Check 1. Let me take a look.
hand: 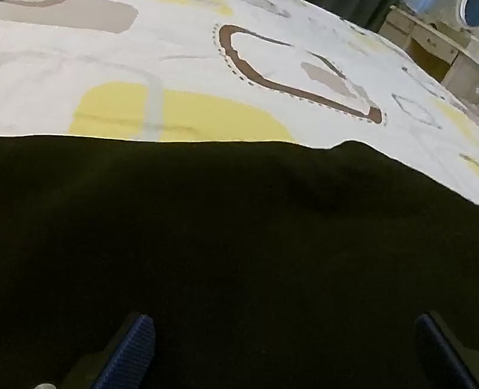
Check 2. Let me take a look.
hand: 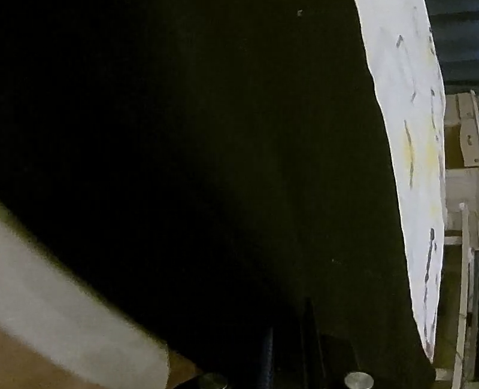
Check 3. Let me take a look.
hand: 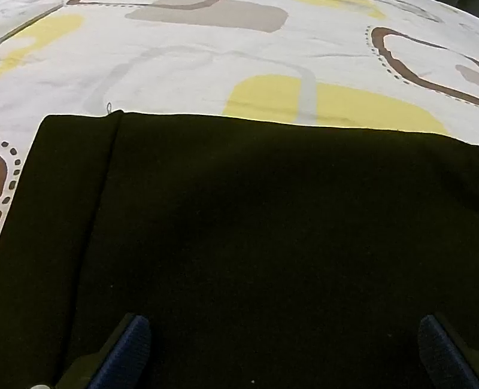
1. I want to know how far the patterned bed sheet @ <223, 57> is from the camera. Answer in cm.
31.8 cm
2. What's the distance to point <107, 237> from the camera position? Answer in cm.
12.7 cm
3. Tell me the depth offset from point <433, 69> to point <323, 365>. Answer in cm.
-30.5 cm
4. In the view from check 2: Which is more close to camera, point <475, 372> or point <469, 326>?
point <475, 372>
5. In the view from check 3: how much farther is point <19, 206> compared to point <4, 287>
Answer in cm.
2.2 cm
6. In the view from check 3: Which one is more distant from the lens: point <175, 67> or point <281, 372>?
point <175, 67>
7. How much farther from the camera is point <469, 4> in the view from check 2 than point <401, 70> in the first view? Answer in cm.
122.6 cm
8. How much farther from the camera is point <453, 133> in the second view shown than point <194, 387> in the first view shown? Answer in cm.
229.6 cm
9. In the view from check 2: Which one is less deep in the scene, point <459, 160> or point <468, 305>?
point <468, 305>
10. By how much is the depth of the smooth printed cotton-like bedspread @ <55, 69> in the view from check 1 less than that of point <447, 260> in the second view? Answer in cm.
160.8 cm
